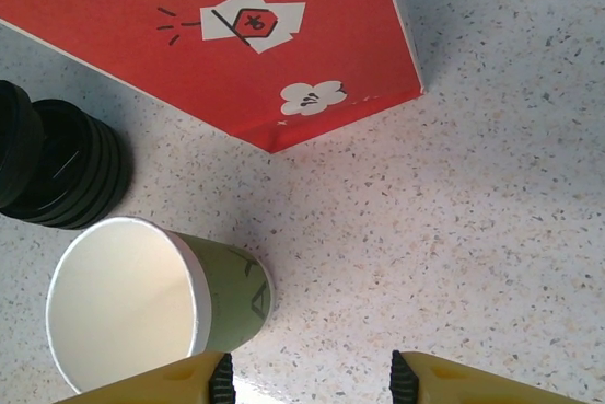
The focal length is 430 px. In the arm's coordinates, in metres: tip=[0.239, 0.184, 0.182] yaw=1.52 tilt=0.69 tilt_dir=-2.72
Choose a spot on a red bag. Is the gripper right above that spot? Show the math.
Red bag: pixel (282, 44)
Going straight down, the gripper lands at: (413, 309)
Gap right in the picture ≈ -0.033 m
Gap up in the picture ≈ 0.114 m
Picture right, in the arm's axes = (cos(yaw), sin(yaw)) = (cos(1.52), sin(1.52)) = (0.051, 0.999)
Picture up, in the arm's axes = (-sin(yaw), cos(yaw)) = (-0.999, 0.051)
Move = gap right * picture right + gap up * picture up = -0.033 * (0.051, 0.999) + 0.114 * (-0.999, 0.051) = (-0.116, -0.027) m
New position = tip + move = (0.239, 0.184) + (-0.116, -0.027) = (0.123, 0.157) m
Length of the move = sqrt((-0.116)^2 + (-0.027)^2) = 0.119 m
Lined up (within 0.02 m)? 0.119 >= 0.02, so no
